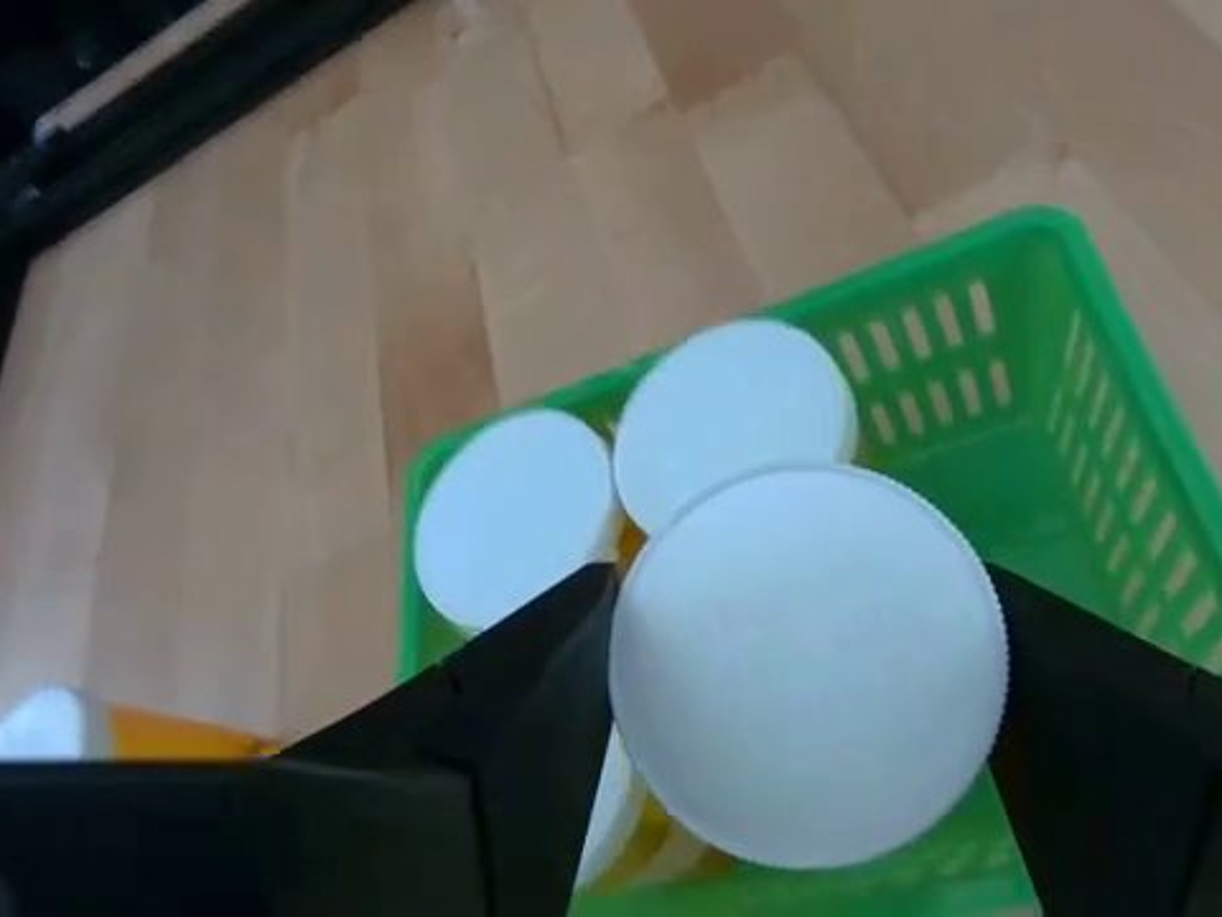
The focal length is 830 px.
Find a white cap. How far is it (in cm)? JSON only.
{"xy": [813, 635], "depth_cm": 8.9}
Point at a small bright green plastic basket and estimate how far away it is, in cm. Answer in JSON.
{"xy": [1022, 421], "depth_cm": 19.2}
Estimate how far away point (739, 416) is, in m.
0.142
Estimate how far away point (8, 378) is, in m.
0.438
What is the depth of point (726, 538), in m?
0.092
